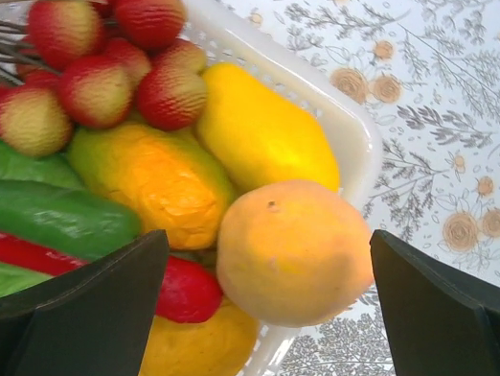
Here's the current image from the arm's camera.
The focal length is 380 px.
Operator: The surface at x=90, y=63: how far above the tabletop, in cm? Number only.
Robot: 13.9
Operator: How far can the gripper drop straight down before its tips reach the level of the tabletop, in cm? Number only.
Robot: 18.6
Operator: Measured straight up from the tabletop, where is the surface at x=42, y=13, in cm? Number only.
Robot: 13.5
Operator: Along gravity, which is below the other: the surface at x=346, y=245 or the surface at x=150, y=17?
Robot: surface at x=150, y=17
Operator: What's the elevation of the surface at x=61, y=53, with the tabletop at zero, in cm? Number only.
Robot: 12.9
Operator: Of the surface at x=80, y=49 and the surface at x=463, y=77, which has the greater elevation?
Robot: surface at x=80, y=49
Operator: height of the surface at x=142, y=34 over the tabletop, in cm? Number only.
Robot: 11.7
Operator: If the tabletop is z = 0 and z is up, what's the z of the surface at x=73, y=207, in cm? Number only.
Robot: 14.9
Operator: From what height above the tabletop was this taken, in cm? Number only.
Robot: 33.3
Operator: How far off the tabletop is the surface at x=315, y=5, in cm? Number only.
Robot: 0.0
